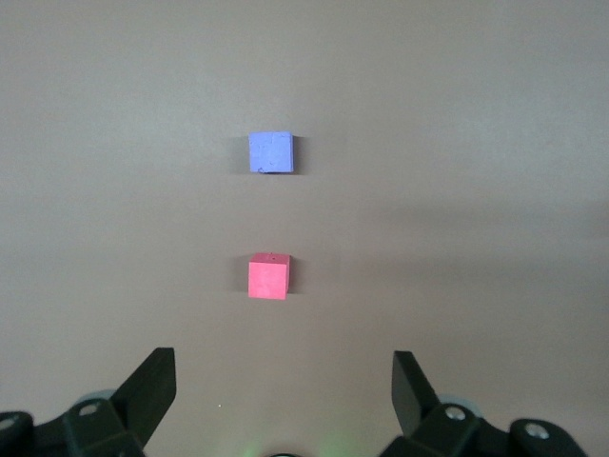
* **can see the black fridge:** Nope.
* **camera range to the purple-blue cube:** 55.0 centimetres.
